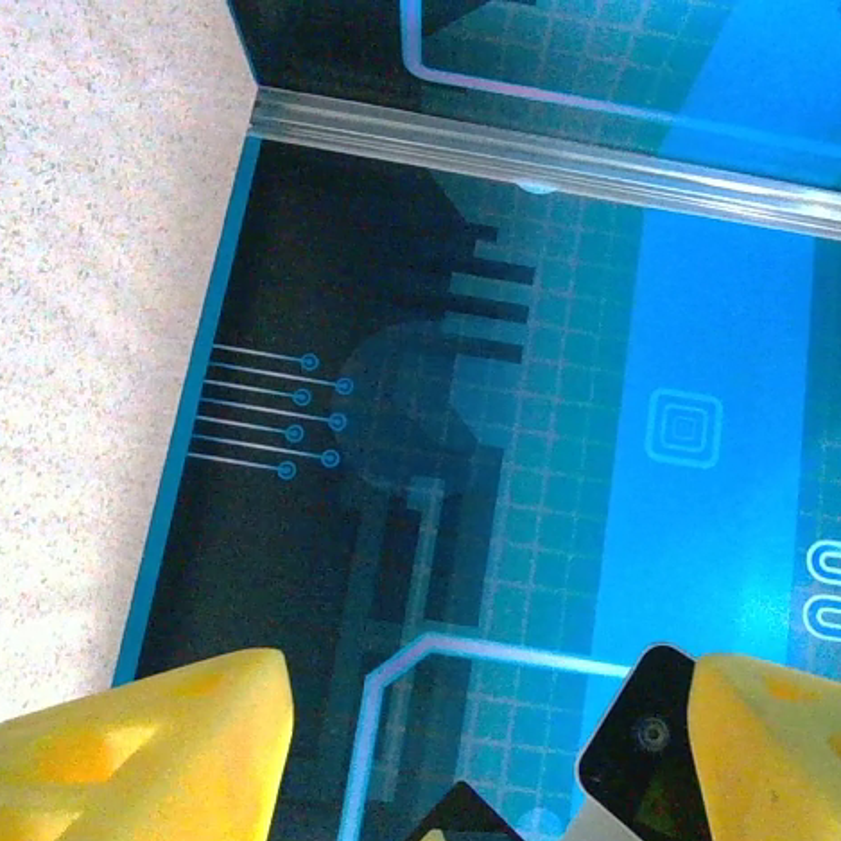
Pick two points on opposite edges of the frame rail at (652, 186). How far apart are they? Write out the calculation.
Real span ≈ 4.9 cm
Edge pixels: (649, 206), (658, 158)
Span in pixels = sqrt((658 - 649)^2 + (206 - 158)^2) = 49 px
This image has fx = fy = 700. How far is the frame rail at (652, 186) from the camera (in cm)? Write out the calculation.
Depth = focal length * real span / span in pixels = 700 * 4.9 / 49 = 70.0 cm
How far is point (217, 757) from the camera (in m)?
0.070
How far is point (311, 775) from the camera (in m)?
0.631
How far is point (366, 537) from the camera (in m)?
0.674
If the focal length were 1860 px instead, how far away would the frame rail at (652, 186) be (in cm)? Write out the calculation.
Depth = focal length * real span / span in pixels = 1860 * 4.9 / 49 = 186.0 cm
